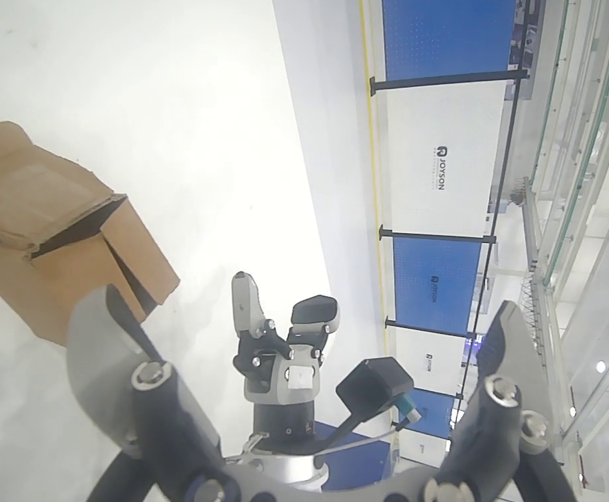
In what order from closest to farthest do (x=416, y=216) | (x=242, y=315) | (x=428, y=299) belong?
(x=242, y=315)
(x=416, y=216)
(x=428, y=299)

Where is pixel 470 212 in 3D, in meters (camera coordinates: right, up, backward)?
(1.629, 0.383, -3.050)

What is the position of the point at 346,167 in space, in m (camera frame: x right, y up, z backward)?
(0.332, 0.656, -2.591)

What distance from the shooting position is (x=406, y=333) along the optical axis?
4259 mm

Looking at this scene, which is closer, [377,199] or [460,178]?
[460,178]

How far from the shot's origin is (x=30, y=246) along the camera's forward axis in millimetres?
183

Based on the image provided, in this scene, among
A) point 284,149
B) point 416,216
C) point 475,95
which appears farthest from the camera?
point 416,216

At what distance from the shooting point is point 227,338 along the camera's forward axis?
17.68 inches

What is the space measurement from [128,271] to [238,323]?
8.9cm

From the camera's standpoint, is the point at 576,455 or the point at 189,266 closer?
the point at 189,266

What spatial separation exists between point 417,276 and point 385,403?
12.256ft

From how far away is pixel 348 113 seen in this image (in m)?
2.527

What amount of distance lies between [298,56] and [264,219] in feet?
5.488

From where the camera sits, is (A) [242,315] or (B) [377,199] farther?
(B) [377,199]

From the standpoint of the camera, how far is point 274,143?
20.76 inches

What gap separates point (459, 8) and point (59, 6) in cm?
289.9

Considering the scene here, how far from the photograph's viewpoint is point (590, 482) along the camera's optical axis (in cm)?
541.7

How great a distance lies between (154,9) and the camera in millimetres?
327

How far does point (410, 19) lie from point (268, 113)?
2697 mm

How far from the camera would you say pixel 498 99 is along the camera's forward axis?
2.484 meters

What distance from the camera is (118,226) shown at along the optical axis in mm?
216

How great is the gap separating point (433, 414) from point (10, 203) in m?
5.985

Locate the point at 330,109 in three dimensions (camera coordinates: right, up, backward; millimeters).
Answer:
(182, 956, -2263)
